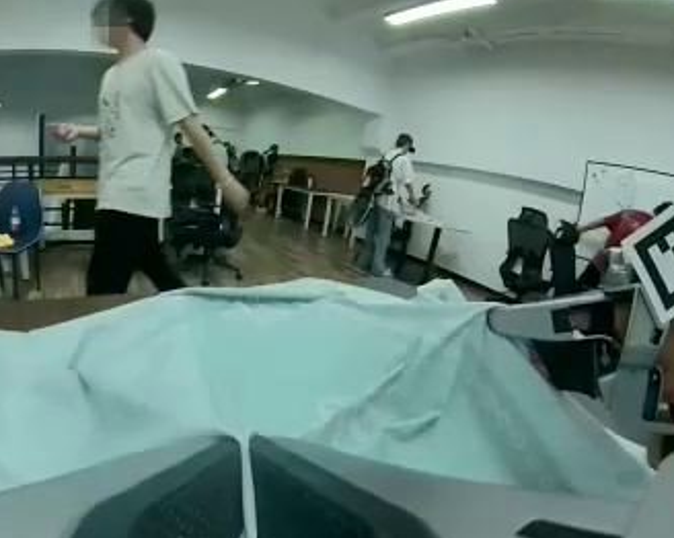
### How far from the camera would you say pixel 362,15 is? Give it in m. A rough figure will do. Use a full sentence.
The distance from the camera to pixel 362,15 is 3.47 m.

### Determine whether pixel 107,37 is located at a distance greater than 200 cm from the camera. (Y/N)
N.

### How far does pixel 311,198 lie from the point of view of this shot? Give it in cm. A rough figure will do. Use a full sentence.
The depth of pixel 311,198 is 567 cm.

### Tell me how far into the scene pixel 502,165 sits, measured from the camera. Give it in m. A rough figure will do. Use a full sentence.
The estimated depth of pixel 502,165 from the camera is 3.78 m.

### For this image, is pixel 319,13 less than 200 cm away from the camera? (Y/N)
N.

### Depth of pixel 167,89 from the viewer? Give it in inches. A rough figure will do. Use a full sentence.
From where the picture was taken, pixel 167,89 is about 38 in away.

